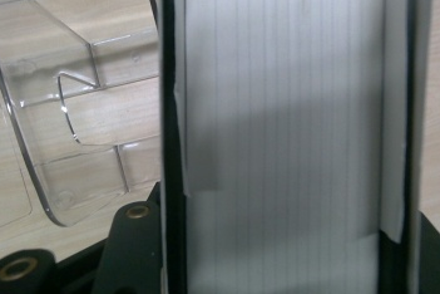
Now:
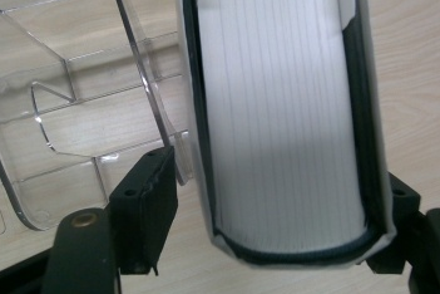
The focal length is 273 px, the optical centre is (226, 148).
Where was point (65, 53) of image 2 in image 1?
[91, 37]
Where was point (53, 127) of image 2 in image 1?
[77, 113]
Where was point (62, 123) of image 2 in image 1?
[85, 109]
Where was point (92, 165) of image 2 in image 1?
[113, 153]
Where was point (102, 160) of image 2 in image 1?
[123, 147]
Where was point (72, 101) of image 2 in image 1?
[95, 87]
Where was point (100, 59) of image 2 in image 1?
[125, 44]
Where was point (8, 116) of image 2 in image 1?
[33, 99]
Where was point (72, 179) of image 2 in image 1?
[94, 164]
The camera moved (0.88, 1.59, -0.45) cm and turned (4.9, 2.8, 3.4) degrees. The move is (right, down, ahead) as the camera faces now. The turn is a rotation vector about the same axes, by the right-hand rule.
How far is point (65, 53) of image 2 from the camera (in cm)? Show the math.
Match in image 1: (91, 37)
Lens distortion: small
With the camera's turn undone = (91, 37) rotated by (-4.9, -2.8, -3.4) degrees = (73, 69)
Shift in y = 69 - 53 = 16 px
Pixels from centre = 69 - 148 = -79 px
Depth = (focal length · move down - pixels from centre · move ahead) / shift = (273 · 1.59 - (-79) · (-0.45)) / 16 = (434.07 - 35.55) / 16 = 398.52 / 16 = 24.9 cm
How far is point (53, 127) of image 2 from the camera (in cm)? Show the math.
Match in image 1: (77, 113)
Lens distortion: small
With the camera's turn undone = (77, 113) rotated by (-4.9, -2.8, -3.4) degrees = (59, 145)
Shift in y = 145 - 127 = 18 px
Pixels from centre = 145 - 148 = -3 px
Depth = (focal length · move down - pixels from centre · move ahead) / shift = (273 · 1.59 - (-3) · (-0.45)) / 18 = (434.07 - 1.35) / 18 = 432.72 / 18 = 24.0 cm
